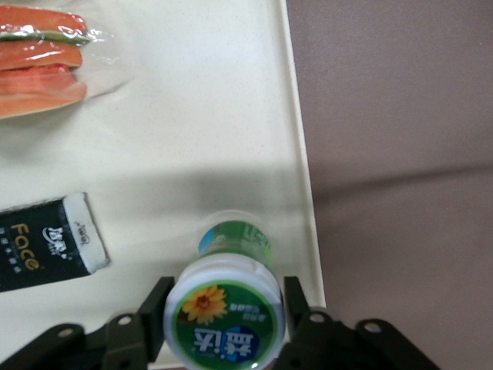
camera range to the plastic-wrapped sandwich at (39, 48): 159 mm
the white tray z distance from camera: 193 mm
